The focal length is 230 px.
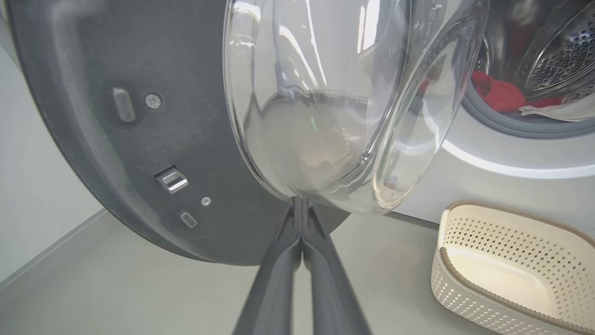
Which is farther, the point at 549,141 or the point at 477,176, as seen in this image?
the point at 477,176

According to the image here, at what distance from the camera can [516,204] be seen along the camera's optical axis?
43.8 centimetres

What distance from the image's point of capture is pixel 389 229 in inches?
22.97

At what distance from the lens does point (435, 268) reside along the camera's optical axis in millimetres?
405

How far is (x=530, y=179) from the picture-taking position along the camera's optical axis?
0.401m

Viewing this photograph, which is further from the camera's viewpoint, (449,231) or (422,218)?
(422,218)

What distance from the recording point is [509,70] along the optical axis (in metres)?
0.548

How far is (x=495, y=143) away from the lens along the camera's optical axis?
40.8 cm

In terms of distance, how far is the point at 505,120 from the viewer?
0.383 m

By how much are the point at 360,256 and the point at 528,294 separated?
0.334 metres

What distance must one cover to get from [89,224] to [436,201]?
0.995 metres

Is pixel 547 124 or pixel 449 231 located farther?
pixel 449 231

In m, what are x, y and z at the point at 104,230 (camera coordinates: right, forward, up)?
(-0.568, 0.651, -0.161)

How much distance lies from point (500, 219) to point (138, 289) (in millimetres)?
799

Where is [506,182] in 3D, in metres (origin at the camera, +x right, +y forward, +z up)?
(0.404, 0.425, -0.014)

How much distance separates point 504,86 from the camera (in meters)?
0.400

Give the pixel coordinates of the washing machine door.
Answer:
(93, 120)

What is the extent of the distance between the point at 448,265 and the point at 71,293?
79.4 cm
